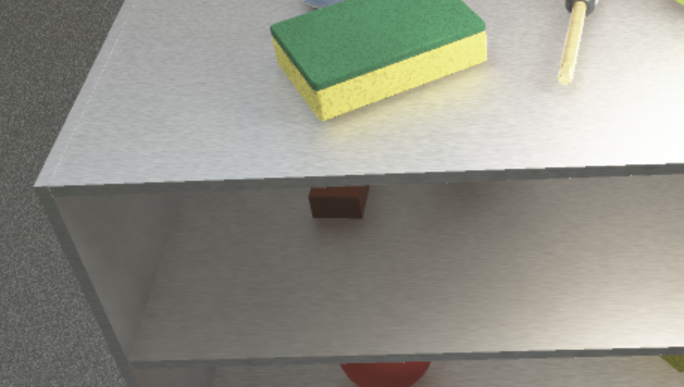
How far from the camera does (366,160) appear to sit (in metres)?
0.534

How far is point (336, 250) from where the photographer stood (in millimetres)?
700

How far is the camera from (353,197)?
0.706m

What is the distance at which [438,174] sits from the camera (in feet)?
1.708

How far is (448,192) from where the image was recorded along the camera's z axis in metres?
0.727

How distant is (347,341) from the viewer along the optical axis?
2.093 ft
